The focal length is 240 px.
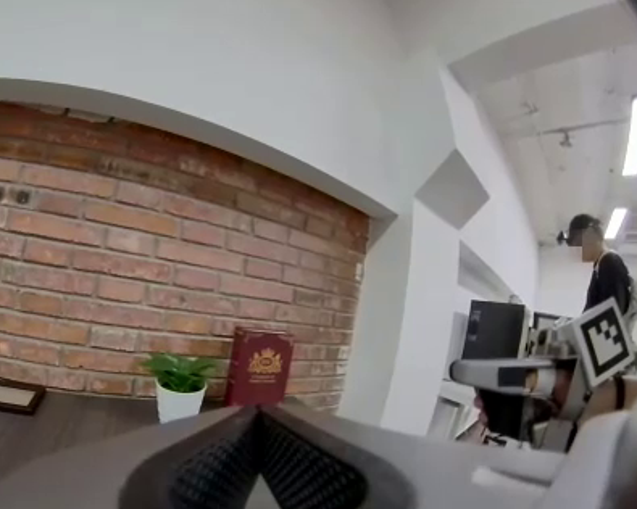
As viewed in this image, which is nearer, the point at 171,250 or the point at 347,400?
the point at 171,250

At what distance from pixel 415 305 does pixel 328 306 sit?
0.961 feet

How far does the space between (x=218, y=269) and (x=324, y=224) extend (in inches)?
15.44

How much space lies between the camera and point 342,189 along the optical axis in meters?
0.739

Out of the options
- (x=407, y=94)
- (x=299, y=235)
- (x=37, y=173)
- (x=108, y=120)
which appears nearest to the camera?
(x=37, y=173)

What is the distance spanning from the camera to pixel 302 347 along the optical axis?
29.00 inches

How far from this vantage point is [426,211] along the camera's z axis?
2.965ft

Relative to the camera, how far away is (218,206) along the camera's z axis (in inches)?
23.30

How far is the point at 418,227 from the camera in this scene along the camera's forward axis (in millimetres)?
856

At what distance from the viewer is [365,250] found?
0.952m

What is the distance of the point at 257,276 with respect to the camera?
2.135 feet

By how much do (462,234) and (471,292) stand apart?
82.7cm

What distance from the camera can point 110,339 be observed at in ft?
1.276

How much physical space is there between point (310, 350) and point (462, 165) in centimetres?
80.6

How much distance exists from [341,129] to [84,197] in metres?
0.706

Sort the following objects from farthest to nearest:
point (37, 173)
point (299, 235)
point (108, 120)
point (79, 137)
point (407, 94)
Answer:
point (407, 94), point (299, 235), point (108, 120), point (79, 137), point (37, 173)

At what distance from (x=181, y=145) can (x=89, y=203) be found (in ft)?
0.889

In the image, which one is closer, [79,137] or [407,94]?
[79,137]

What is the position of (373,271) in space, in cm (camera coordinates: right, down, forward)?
(20.0, 5.9, 90.7)

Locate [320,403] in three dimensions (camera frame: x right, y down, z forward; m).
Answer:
(0.028, 0.522, 0.776)

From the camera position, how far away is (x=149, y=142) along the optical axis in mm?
482

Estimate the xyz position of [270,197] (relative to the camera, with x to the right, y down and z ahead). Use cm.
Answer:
(-13.5, -16.9, 69.6)
